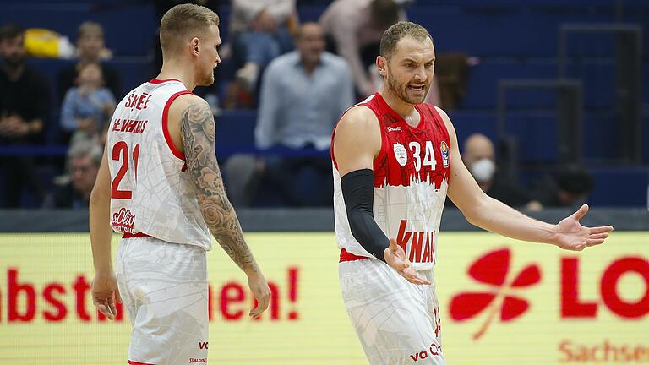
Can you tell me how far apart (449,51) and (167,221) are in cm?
1438

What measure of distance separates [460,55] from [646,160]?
3298mm

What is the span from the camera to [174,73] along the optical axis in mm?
9219

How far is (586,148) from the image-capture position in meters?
22.6

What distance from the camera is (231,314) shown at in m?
13.7

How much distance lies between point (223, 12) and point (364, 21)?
8.85 feet

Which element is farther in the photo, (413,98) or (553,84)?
(553,84)

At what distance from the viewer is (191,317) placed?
8984mm

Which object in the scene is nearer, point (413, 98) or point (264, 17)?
point (413, 98)

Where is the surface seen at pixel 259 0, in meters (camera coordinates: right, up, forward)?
(-0.64, 1.79, 20.37)

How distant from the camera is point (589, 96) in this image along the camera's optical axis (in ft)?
76.3

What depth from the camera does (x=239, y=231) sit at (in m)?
9.02

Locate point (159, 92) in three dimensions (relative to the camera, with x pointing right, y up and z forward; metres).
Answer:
(-0.72, 0.39, 9.03)

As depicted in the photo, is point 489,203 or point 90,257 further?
point 90,257

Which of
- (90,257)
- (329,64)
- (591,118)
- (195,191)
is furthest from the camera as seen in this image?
(591,118)

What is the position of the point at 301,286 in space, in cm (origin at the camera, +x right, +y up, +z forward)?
(-16, -70, 1386)

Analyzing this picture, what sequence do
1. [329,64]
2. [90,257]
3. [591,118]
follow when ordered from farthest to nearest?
[591,118], [329,64], [90,257]

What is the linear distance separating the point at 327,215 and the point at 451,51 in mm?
8991

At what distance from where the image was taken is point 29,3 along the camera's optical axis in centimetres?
2348

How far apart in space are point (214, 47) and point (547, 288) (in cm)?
539

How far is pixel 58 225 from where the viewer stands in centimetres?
1418

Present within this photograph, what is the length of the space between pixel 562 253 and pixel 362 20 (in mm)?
6185

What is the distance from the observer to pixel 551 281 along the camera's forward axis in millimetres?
14156
